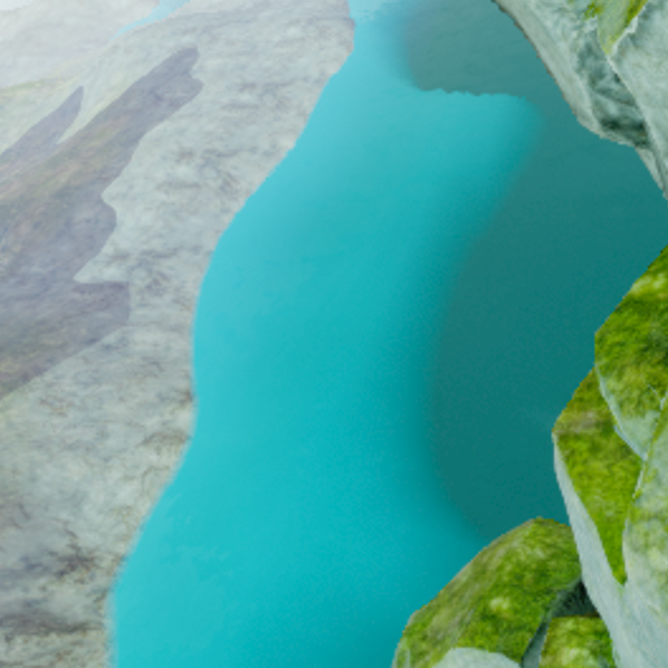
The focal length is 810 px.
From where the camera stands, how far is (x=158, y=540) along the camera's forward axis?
28.6 m

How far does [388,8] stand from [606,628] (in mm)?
62490

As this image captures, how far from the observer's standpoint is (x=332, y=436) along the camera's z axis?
2938 centimetres

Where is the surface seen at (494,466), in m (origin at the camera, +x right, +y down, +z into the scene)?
(6.52, 5.35, 31.63)

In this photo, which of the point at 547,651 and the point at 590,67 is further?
the point at 547,651

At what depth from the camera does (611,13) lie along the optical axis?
2.70 metres

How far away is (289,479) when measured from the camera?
28154 mm

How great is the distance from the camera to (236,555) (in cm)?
2646

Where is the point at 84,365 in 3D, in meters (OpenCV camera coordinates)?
(-9.46, 1.33, 34.33)

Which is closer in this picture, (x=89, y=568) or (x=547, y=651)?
(x=547, y=651)

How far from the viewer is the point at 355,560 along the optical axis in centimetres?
2500

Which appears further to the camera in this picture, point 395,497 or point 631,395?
point 395,497

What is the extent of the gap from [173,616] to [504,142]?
27659 mm

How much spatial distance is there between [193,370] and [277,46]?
1082 inches

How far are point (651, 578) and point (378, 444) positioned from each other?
25.8 meters

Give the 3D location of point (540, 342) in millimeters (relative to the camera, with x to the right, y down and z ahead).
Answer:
(10049, 454, 37956)

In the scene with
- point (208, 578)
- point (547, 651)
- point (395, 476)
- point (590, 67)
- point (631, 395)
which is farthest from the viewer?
point (395, 476)

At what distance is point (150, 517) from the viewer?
29.2 m

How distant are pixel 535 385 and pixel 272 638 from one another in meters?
17.5

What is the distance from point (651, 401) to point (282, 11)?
2284 inches

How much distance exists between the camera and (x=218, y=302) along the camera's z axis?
38265mm

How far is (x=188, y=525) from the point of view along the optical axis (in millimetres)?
28464

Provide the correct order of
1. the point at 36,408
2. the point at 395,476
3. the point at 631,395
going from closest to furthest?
the point at 631,395, the point at 395,476, the point at 36,408
